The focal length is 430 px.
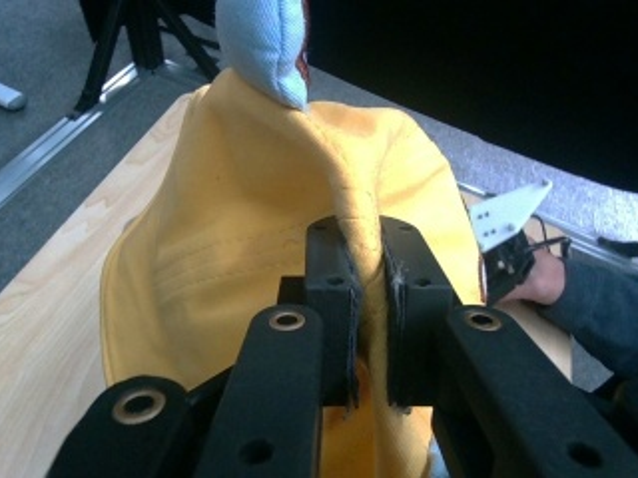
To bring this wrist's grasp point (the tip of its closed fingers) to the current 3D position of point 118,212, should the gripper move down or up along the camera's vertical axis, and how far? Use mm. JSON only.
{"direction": "up", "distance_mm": 39}

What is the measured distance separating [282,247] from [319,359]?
3.22 inches

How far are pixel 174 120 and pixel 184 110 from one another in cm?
2.6

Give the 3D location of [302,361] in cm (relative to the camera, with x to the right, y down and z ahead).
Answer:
(-0.3, 1.8, 6.4)

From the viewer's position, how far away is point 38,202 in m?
1.20

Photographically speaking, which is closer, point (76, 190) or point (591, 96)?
point (591, 96)

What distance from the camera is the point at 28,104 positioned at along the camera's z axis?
55.00 inches

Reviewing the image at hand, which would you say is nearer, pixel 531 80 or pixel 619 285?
pixel 619 285

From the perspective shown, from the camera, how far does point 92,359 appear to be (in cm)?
41.4

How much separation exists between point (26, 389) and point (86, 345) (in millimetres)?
59

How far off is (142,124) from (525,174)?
4.431 ft

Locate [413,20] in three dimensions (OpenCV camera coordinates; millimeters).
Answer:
(228, -525, 1033)

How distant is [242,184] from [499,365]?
112 millimetres

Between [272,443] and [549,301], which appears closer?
[272,443]

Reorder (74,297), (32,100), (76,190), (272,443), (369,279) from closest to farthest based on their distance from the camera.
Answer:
(272,443)
(369,279)
(74,297)
(76,190)
(32,100)

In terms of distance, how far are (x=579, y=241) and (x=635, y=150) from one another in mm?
423

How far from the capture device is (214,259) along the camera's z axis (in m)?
0.16

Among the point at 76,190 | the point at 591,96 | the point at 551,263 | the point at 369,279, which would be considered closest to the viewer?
the point at 369,279

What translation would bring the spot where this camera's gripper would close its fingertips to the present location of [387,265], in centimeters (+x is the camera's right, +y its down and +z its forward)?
(0.4, -0.1, -2.3)

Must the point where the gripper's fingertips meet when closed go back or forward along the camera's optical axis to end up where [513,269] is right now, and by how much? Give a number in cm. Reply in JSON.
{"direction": "forward", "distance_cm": 31.9}

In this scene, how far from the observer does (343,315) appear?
8.1 centimetres

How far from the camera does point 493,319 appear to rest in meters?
0.07

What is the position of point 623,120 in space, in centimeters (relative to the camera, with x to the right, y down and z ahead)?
(74.3, -29.0, 104.9)

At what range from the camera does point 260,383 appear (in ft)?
0.20

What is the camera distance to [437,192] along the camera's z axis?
0.529ft

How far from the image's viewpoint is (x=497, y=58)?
1.03m

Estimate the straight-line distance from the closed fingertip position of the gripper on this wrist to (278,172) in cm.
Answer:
4.3
